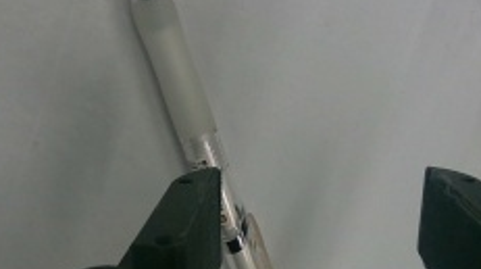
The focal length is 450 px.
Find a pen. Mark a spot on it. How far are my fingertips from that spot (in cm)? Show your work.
Where the fingertips would meet: at (315, 203), depth: about 11.2 cm
Pen: at (153, 9), depth: about 11.5 cm
Ahead = object depth - fingertip depth = 11.5 - 11.2 = 0.3 cm
Right of the fingertips: about -4.1 cm
Down from the fingertips: about -4.9 cm
Distance = sqrt(ahead^2 + right^2 + down^2) = sqrt(0.3^2 + (-4.1)^2 + (-4.9)^2) = 6.4 cm
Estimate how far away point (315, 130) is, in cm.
16.7
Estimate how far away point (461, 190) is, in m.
0.09
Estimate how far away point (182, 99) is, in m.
0.13
